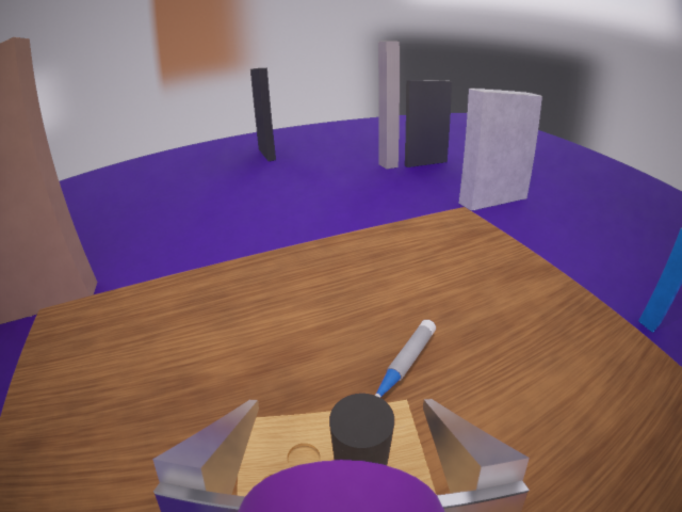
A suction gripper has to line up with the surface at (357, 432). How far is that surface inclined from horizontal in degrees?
~0°
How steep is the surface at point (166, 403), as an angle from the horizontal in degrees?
~0°
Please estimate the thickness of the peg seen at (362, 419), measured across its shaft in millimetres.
~42 mm
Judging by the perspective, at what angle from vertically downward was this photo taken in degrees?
~58°
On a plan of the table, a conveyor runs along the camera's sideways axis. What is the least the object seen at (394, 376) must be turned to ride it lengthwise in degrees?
~54°
